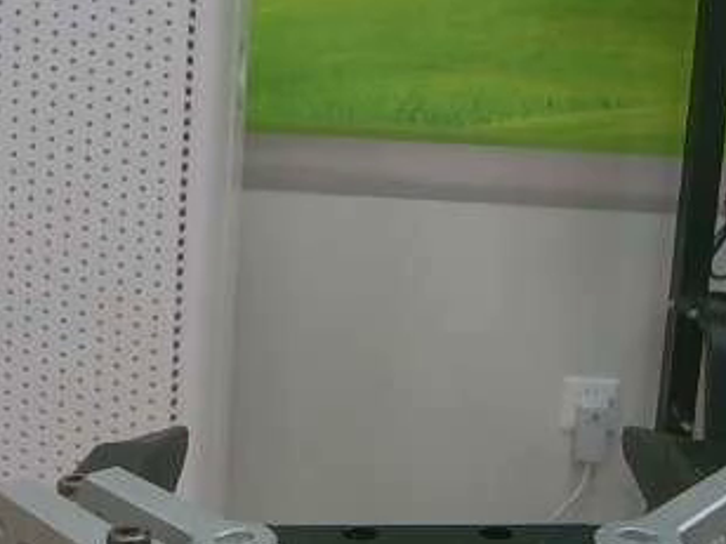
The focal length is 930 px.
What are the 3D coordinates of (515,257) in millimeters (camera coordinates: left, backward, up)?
(-229, -1404, 22)

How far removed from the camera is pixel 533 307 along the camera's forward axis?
55.75 inches

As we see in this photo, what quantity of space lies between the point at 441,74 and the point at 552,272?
1.120 ft

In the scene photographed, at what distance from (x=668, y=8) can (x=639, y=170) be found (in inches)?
9.52

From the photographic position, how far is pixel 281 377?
1432mm

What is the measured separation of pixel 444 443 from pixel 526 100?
0.540 metres

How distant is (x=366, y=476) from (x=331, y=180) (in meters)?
0.465

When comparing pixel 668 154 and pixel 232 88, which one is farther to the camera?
pixel 668 154

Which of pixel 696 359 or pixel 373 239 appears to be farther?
pixel 373 239

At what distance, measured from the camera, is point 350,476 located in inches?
57.41

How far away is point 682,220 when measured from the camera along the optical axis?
126.5 cm

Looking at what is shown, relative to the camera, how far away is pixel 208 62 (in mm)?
850

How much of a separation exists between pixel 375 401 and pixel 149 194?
67.7cm

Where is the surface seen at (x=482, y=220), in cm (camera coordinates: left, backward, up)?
(-17.8, -139.4, 7.8)

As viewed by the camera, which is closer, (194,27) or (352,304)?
(194,27)

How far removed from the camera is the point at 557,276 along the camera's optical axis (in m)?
1.408

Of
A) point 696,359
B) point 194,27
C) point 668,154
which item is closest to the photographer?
point 194,27

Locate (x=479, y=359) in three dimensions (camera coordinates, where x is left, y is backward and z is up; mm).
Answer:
(-178, -1429, -133)

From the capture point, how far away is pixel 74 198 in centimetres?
85.7

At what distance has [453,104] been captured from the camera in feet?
4.481

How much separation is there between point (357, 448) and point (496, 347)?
0.874 ft

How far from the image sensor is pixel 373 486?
146.1cm

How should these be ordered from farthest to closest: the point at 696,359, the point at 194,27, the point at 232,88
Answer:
the point at 696,359 → the point at 232,88 → the point at 194,27
